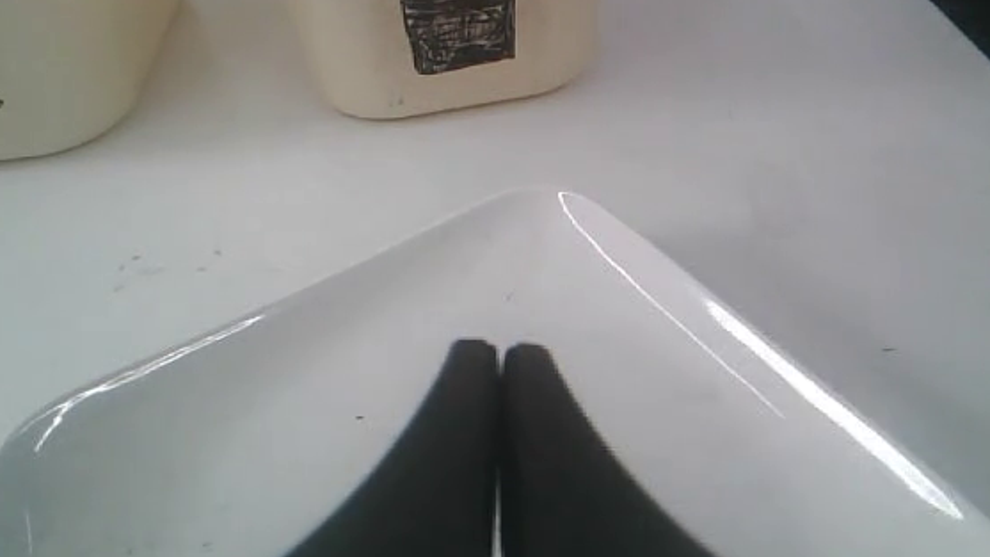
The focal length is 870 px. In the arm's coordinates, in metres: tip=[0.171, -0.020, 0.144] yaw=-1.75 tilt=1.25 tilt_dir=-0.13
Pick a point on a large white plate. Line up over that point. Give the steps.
Large white plate: at (290, 436)
Going straight down, the gripper lands: below the picture
Error right in the picture ≈ -0.093 m
Error up in the picture ≈ 0.113 m
Picture right, in the arm's axes = (cos(yaw), sin(yaw)) = (cos(-1.75), sin(-1.75)) = (-0.178, -0.984)
Picture up, in the arm's axes = (-sin(yaw), cos(yaw)) = (0.984, -0.178)
Move = error right * picture right + error up * picture up = -0.093 * (-0.178, -0.984) + 0.113 * (0.984, -0.178) = (0.128, 0.071) m
New position = tip + move = (0.171, -0.020) + (0.128, 0.071) = (0.299, 0.051) m
Length of the move = sqrt(0.128^2 + 0.071^2) = 0.146 m
Lined up before the move (within 0.02 m)? 0.146 >= 0.02, so no
